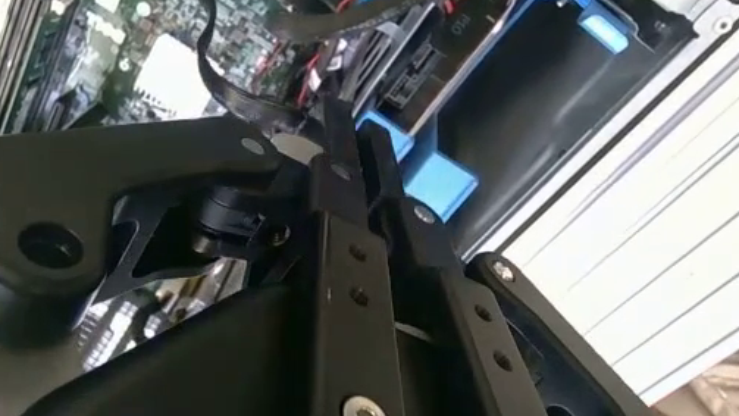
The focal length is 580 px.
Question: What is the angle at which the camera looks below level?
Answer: 55°

